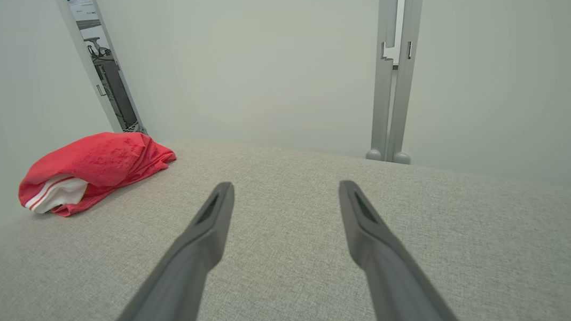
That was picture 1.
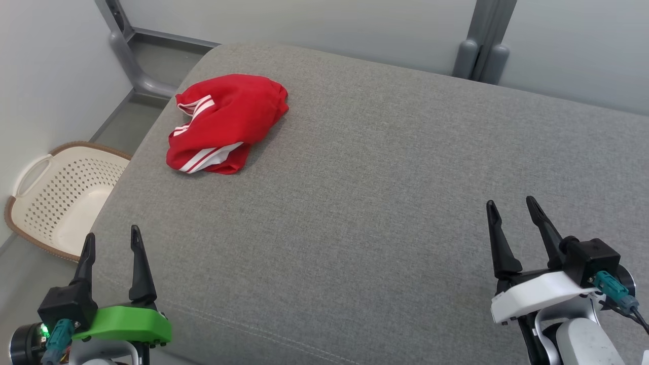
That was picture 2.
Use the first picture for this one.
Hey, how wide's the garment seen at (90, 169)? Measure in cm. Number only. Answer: 9.3
